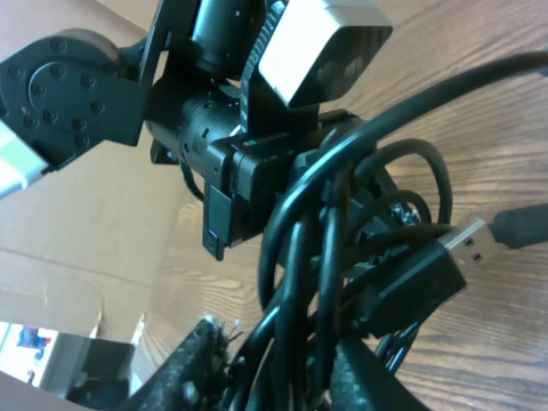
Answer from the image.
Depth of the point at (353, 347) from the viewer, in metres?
0.076 metres
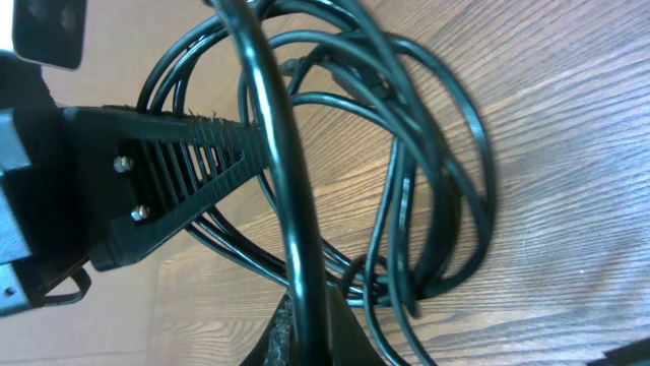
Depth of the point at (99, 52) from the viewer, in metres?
0.698 metres
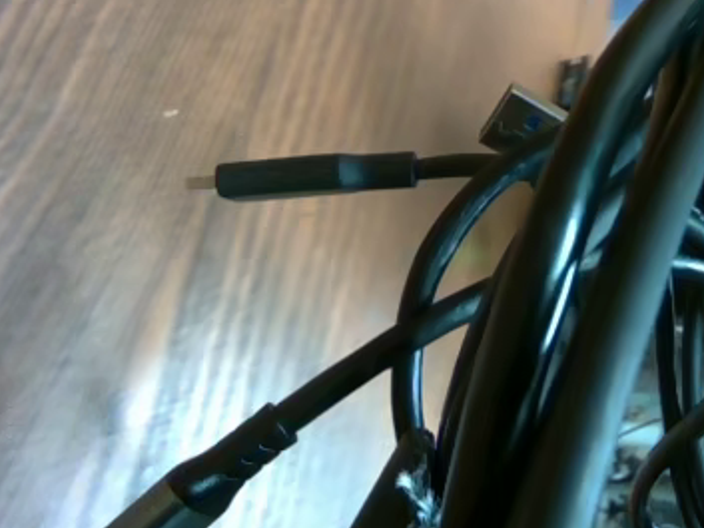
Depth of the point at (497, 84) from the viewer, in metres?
0.369 metres
